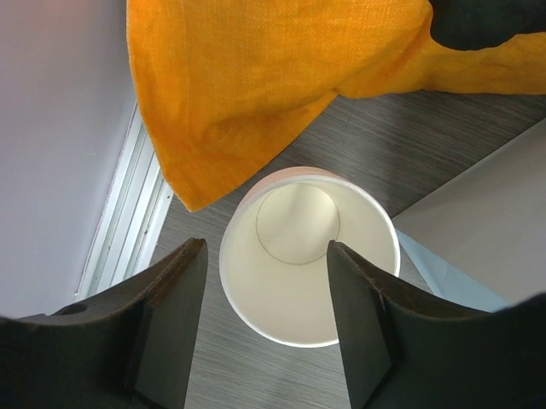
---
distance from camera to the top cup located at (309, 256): 25.1 cm.
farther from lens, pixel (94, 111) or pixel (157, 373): Pixel (94, 111).
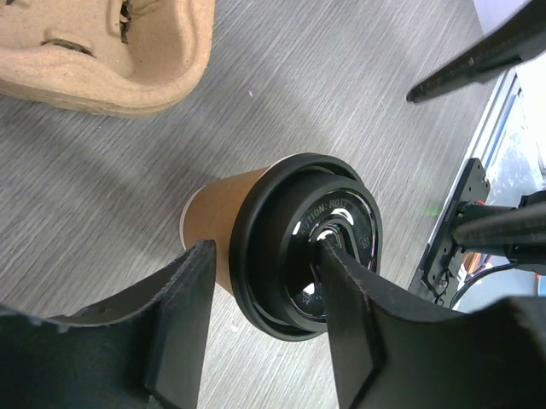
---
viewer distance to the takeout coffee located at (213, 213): 17.1 cm.
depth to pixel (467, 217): 42.1 cm.
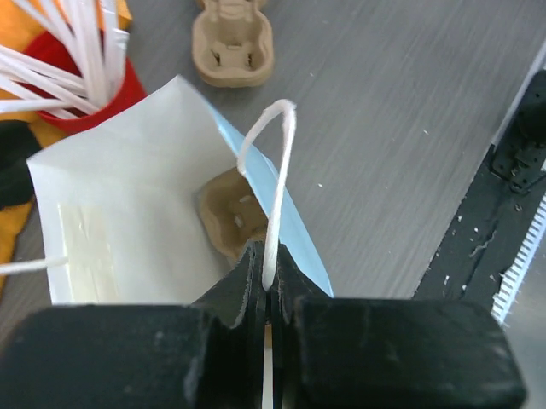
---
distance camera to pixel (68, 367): 3.0 cm.
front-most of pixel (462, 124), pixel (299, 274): Pixel (299, 274).
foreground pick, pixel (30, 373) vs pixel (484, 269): Pixel (30, 373).
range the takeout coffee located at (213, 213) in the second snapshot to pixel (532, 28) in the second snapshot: 14.7 cm.
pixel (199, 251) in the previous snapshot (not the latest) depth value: 12.4 cm.
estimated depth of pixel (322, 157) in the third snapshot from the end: 29.6 cm.
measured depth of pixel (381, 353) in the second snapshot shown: 6.5 cm.
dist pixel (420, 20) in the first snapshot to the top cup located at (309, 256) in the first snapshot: 16.5 cm.
